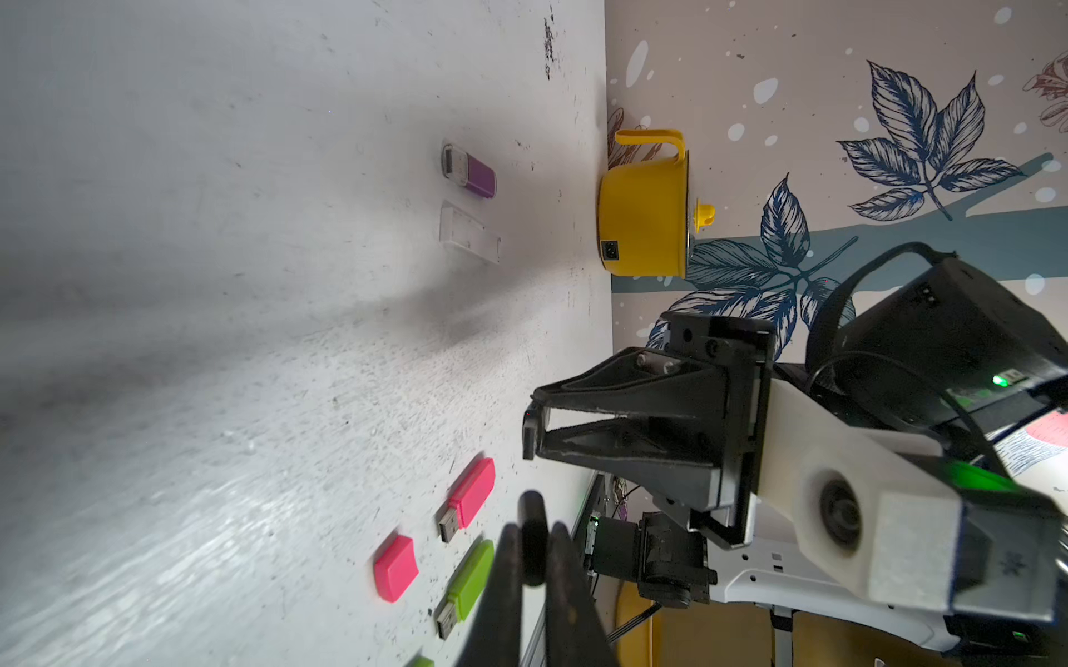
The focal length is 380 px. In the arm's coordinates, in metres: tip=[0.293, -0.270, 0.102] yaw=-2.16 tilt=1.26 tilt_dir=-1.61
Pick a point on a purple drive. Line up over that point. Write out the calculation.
Purple drive: at (461, 168)
Going straight down, the gripper lands at: (291, 491)
Gap right in the image ≈ 0.085 m
Gap up in the image ≈ 0.137 m
Image right, in the arm's axes = (cos(yaw), sin(yaw)) = (cos(-2.16), sin(-2.16)) = (-0.556, -0.831)
Image up, in the arm's axes = (-sin(yaw), cos(yaw)) = (0.831, -0.556)
Move = gap right × image right + gap up × image up = 0.085 × (-0.556, -0.831) + 0.137 × (0.831, -0.556) = (0.067, -0.147) m
Goal = tip + move = (0.293, -0.270) + (0.067, -0.147) = (0.360, -0.417) m
Distance to move = √(0.067² + (-0.147)²) = 0.162 m
Lined up before moving (within 0.02 m)? 0.162 ≥ 0.02, so no
